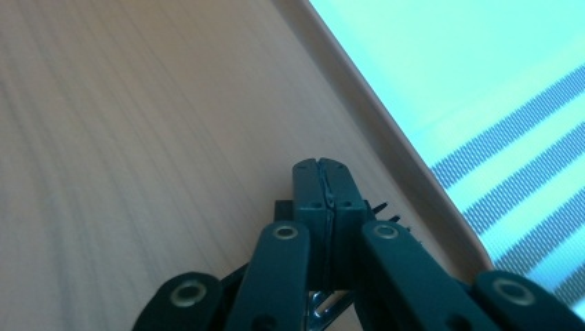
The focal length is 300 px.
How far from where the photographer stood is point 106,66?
0.120 m

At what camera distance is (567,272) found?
127 mm

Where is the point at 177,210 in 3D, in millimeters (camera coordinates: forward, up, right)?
(109, -16, -42)

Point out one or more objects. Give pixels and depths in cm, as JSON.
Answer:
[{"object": "tines", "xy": [382, 207], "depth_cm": 11.9}]

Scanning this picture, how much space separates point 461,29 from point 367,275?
14.7 cm

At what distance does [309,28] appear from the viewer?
13.1 cm

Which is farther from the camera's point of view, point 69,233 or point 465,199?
point 465,199

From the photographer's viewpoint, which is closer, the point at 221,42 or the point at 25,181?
the point at 25,181

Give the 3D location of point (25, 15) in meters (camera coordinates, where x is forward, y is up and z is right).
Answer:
(0.121, 0.060, -0.108)

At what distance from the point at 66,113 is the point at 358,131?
11.4 cm

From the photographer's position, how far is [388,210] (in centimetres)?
12.0

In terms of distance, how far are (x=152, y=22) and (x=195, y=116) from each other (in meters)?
0.048

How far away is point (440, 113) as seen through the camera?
5.48 inches

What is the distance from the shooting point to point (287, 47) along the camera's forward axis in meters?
0.134

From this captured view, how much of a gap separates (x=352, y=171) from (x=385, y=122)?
0.078 ft

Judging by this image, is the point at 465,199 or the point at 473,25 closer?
the point at 465,199

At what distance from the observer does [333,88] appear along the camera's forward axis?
13.0cm

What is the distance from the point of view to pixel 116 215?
0.348ft
